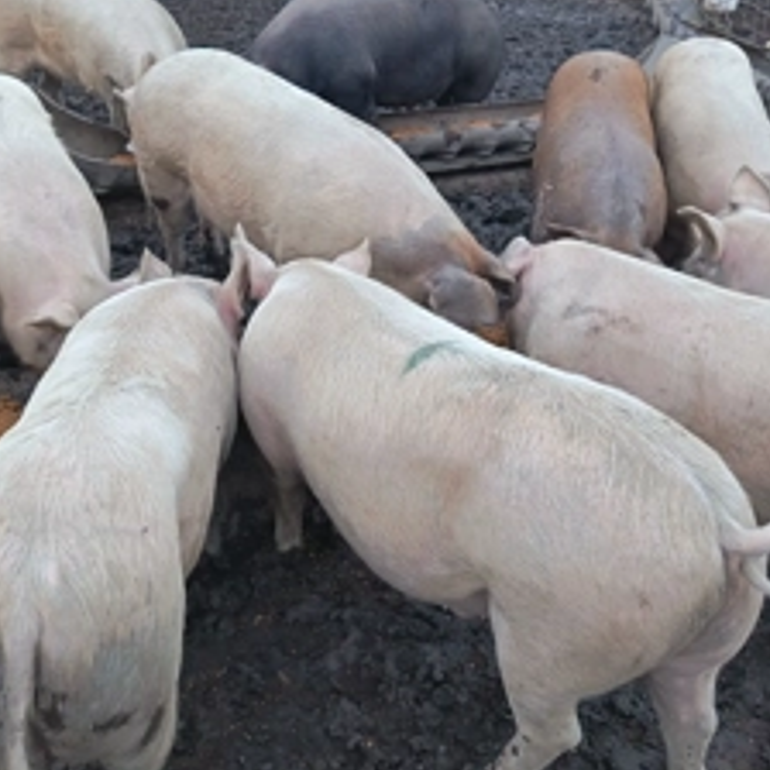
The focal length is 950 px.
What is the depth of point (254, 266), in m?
2.155
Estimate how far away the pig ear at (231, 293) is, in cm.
220.0
